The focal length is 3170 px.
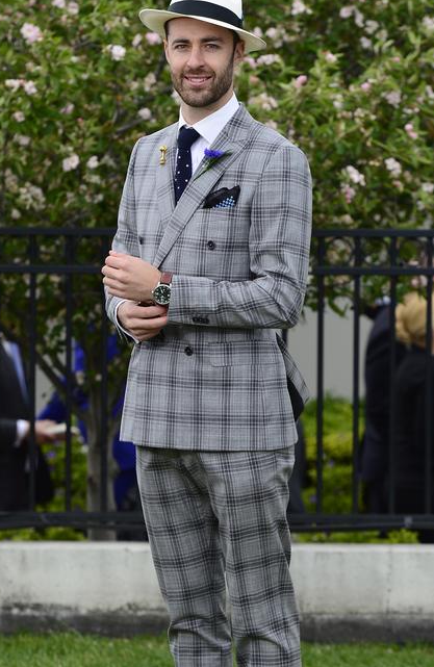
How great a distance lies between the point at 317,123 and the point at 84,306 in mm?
1989

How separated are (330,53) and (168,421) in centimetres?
552

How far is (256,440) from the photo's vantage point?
8.14 metres

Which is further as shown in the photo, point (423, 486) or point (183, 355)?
point (423, 486)

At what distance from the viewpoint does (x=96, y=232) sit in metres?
13.0

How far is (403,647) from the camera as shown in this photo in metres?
12.7

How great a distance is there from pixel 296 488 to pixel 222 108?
6.49 m

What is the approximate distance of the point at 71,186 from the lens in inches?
548

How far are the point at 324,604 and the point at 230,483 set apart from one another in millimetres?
4712

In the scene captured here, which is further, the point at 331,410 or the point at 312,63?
the point at 331,410

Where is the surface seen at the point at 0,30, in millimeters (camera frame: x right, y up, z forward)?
(-894, 1250, 13093)

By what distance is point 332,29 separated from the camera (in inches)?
577

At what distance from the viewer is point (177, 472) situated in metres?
8.37

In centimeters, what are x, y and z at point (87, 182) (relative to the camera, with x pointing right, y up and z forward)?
(-57, 67, 1397)

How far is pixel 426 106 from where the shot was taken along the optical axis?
1350cm

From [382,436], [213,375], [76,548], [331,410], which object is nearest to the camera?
[213,375]

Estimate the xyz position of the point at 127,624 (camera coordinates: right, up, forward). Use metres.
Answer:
(-0.36, -1.19, 12.88)

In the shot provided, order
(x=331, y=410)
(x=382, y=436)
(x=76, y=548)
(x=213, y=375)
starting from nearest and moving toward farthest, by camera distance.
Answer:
(x=213, y=375) → (x=76, y=548) → (x=382, y=436) → (x=331, y=410)

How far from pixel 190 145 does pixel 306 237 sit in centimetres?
42

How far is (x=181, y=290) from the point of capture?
7.98m

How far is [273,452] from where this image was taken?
8237 millimetres

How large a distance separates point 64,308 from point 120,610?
99.7 inches

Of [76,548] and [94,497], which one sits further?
[94,497]
